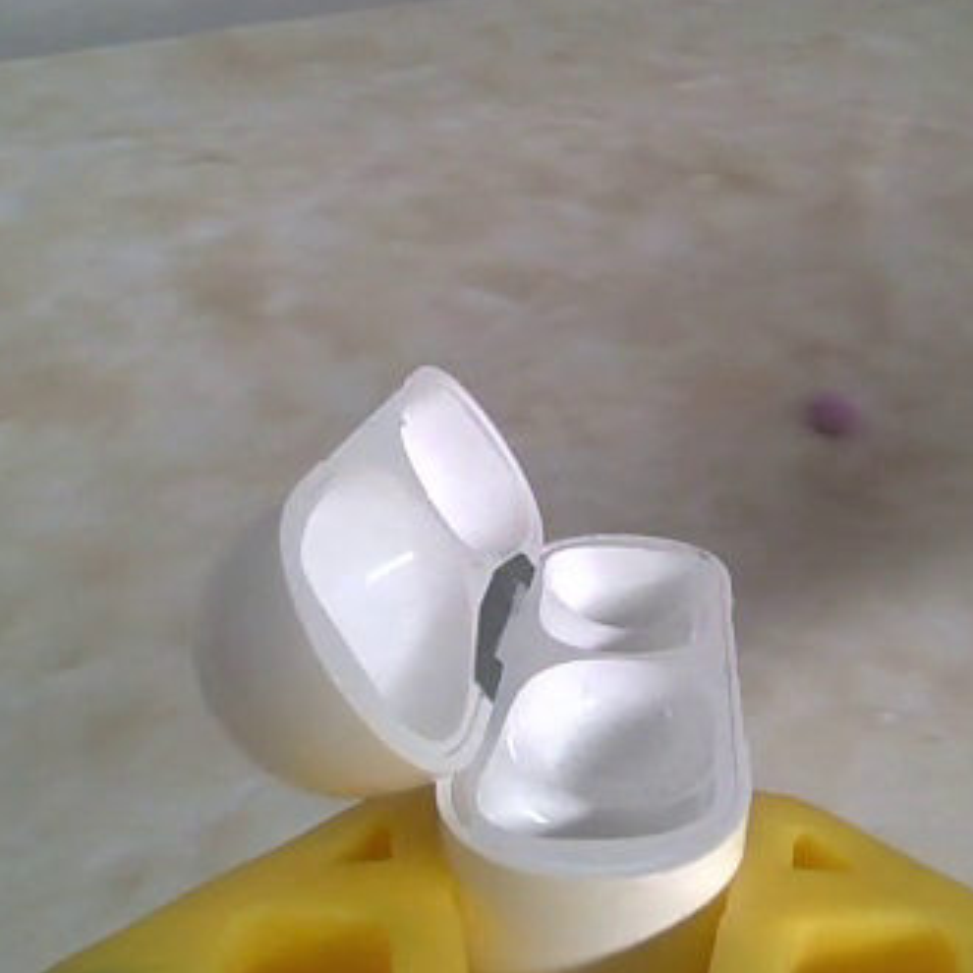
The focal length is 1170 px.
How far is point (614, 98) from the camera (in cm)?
66.4
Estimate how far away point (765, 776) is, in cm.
39.1
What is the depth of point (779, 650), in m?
0.427
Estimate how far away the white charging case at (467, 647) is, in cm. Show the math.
Real size ≈ 3.6 cm
Endpoints: (272, 514), (741, 835)
Size in the image = √((741 − 272)² + (835 − 514)²) = 568 px
Distance = focal length × real size ÷ size in the image = 1170 × 3.6 ÷ 568 = 7.4 cm
